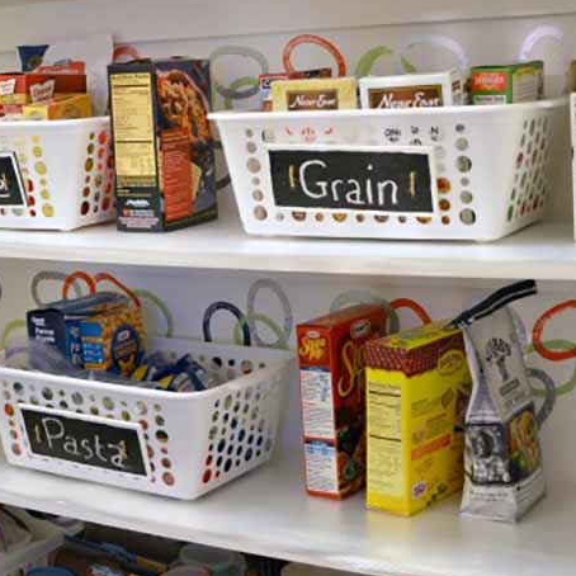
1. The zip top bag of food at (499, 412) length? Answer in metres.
0.219 m
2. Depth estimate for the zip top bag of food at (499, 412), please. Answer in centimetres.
160.4 cm
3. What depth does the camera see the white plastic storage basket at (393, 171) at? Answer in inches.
61.0 in
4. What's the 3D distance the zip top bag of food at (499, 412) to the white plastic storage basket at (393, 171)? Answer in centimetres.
25.9 cm
